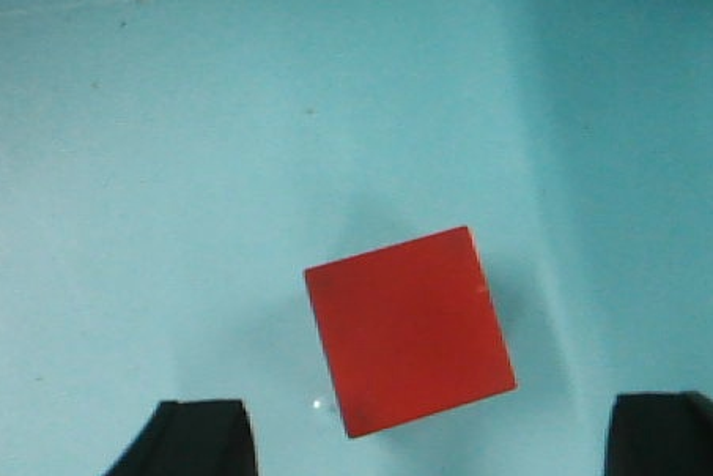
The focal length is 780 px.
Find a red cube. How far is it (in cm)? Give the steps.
Location: (411, 336)
Edge pixels: (386, 248), (433, 413)
Apparent span = √((433 − 386)² + (413 − 248)²) = 172 px
Real span ≈ 3.5 cm
Distance from the camera = focal length × real span / apparent span = 780 × 3.5 / 172 = 15.9 cm
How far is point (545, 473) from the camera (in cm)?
19.5
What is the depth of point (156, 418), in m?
0.11
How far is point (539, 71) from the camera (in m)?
0.21
